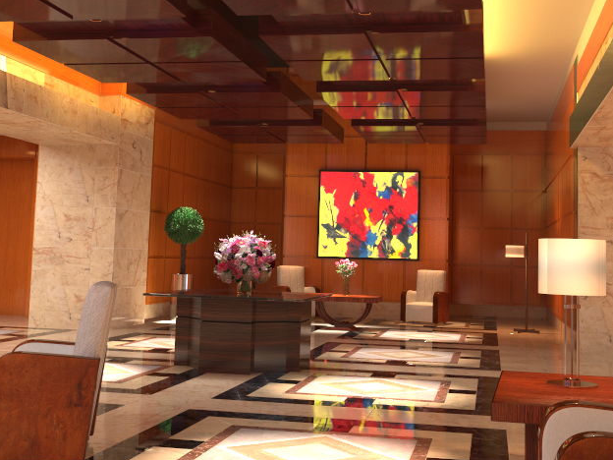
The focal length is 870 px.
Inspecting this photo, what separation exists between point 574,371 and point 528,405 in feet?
19.8

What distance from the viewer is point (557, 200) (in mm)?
14685

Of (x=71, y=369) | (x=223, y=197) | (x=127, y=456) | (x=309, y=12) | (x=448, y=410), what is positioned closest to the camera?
(x=71, y=369)

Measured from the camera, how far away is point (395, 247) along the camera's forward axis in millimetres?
16801

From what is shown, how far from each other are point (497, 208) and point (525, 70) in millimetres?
5502

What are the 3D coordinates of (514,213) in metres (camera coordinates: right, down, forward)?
(4.44, -0.35, 18.55)

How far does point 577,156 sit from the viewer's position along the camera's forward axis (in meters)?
11.7

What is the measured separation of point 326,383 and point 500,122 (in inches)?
473

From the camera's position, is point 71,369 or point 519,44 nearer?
point 71,369

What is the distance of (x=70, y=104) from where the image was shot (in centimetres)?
1151

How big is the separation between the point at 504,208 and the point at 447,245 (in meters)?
2.56

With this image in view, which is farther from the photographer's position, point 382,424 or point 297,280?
point 297,280

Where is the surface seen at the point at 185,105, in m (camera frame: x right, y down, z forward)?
(-1.76, -1.81, 12.60)

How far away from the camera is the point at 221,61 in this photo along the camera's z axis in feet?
31.7

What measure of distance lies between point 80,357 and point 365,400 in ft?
10.00

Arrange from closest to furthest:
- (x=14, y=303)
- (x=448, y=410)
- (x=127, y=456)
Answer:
(x=127, y=456) < (x=448, y=410) < (x=14, y=303)

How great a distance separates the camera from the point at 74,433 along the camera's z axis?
15.4 feet

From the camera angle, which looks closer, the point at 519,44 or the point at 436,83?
the point at 436,83

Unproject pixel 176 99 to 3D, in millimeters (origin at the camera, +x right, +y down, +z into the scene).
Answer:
(-1824, -1825, 12135)

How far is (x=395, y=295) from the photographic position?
16820 mm

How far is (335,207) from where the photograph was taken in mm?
17063

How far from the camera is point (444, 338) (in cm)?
1302

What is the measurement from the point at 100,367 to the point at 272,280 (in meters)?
14.6
